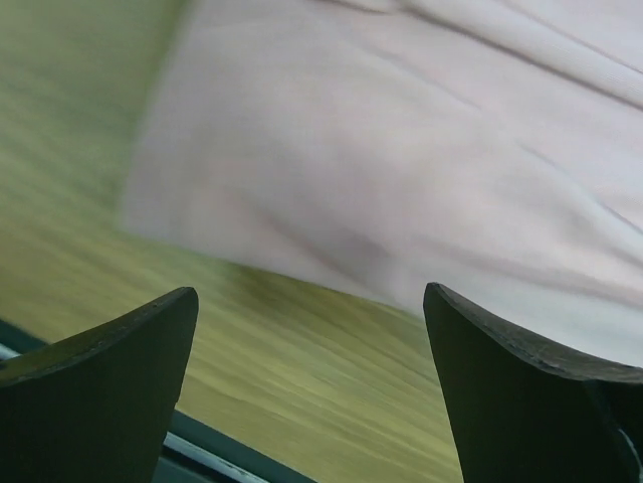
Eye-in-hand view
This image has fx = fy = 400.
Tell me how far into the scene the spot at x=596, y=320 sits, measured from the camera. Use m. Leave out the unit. 0.206
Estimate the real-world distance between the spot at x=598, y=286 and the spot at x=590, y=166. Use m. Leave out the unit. 0.062
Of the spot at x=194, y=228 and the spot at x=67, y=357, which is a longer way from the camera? spot at x=194, y=228
